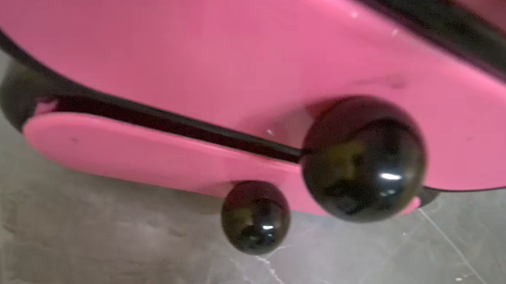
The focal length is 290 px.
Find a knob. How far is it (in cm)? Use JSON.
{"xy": [256, 210], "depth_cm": 11.7}
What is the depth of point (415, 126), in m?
0.07
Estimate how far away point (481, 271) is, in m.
0.24
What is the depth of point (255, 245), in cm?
12.0
